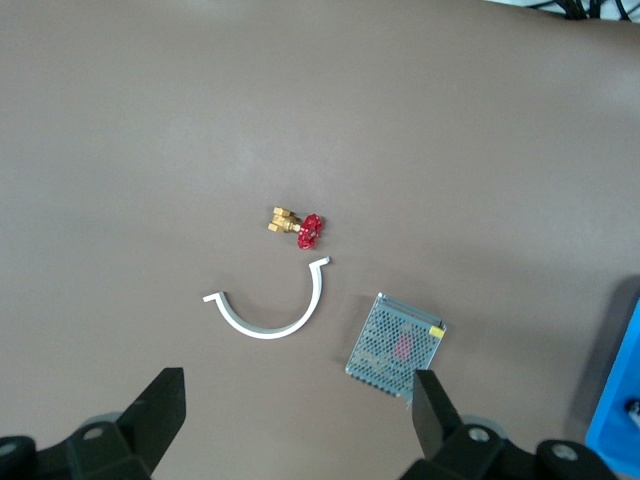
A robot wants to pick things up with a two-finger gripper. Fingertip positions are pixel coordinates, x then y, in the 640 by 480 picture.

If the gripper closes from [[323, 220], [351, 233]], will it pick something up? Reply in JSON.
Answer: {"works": false, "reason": "finger_hits_object"}

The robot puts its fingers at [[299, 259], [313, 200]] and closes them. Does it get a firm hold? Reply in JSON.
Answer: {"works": true}

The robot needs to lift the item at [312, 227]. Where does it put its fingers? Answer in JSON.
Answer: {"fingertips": [[300, 257], [322, 204]]}

